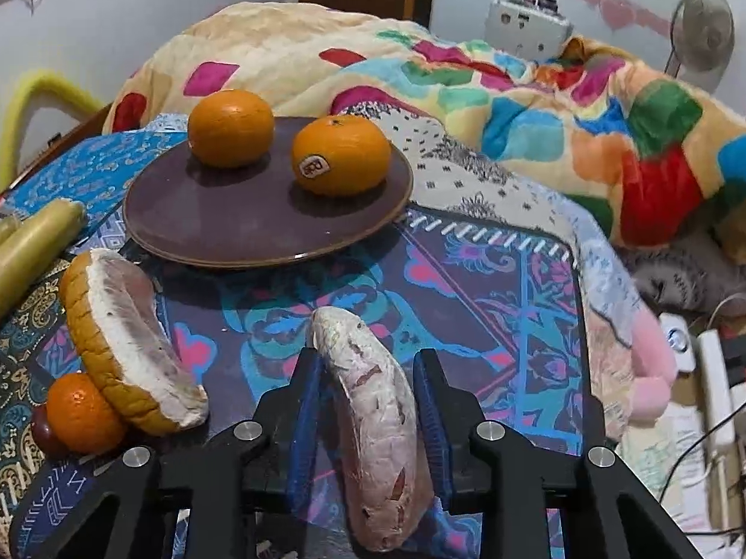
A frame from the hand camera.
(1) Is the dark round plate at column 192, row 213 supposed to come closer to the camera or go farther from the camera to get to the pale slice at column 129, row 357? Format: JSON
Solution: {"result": "closer"}
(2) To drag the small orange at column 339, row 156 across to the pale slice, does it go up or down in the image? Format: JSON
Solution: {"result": "down"}
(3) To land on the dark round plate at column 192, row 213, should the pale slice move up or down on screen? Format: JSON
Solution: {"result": "up"}
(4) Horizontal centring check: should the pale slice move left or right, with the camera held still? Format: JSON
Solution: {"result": "right"}
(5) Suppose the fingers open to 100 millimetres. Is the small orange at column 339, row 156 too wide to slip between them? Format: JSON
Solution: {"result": false}
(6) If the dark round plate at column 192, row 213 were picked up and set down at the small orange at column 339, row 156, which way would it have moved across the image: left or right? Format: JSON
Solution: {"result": "right"}
